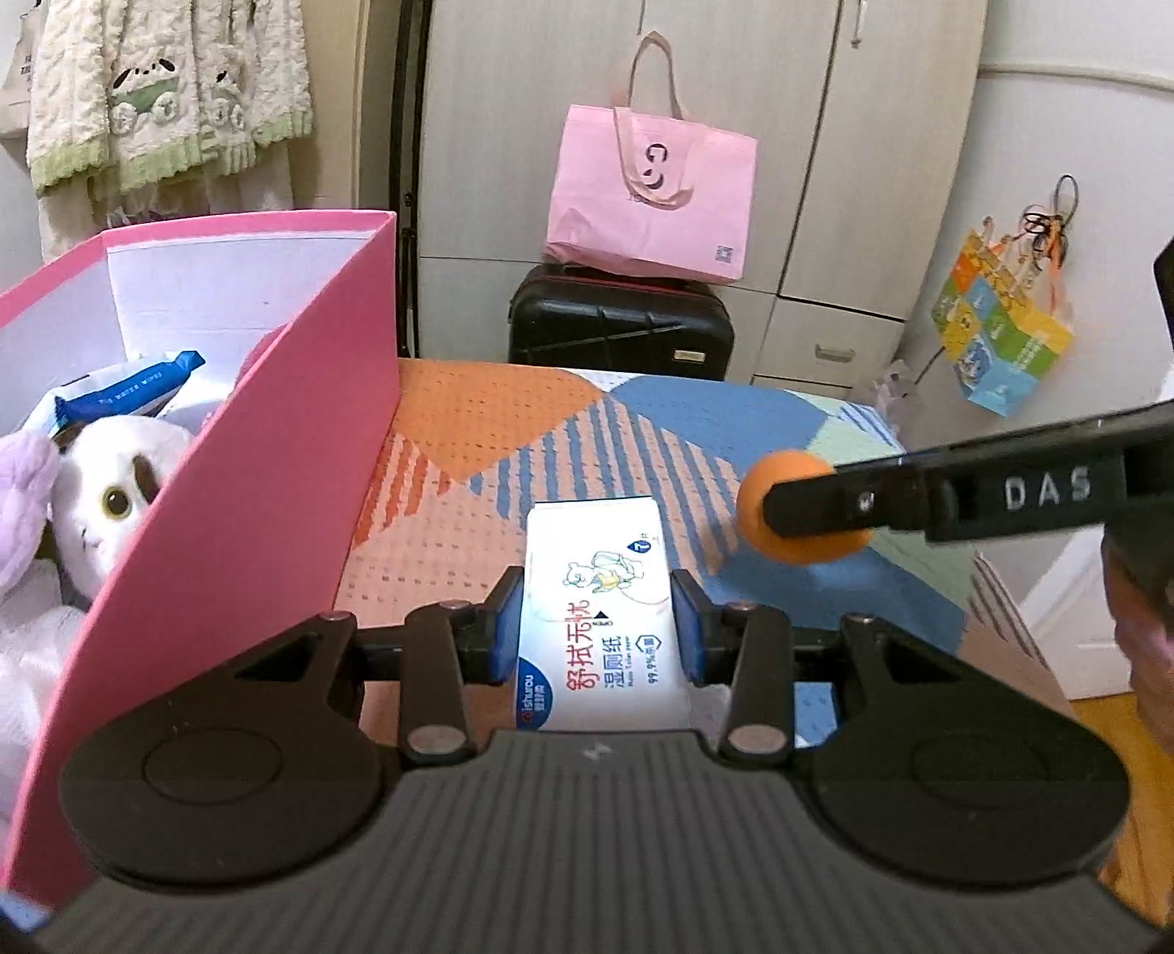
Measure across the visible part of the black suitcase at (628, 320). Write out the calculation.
Real span ~ 34.4 cm
Edge pixels: (510, 311), (732, 329)
Span in pixels = sqrt((732 - 510)**2 + (329 - 311)**2) = 223 px
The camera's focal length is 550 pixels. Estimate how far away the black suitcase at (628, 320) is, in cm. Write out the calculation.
Distance = focal length * real span / span in pixels = 550 * 34.4 / 223 = 84.8 cm
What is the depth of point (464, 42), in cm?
69.9
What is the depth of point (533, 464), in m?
0.271
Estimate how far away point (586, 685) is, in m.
0.121
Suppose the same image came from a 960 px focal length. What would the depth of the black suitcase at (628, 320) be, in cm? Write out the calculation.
Distance = focal length * real span / span in pixels = 960 * 34.4 / 223 = 148.1 cm
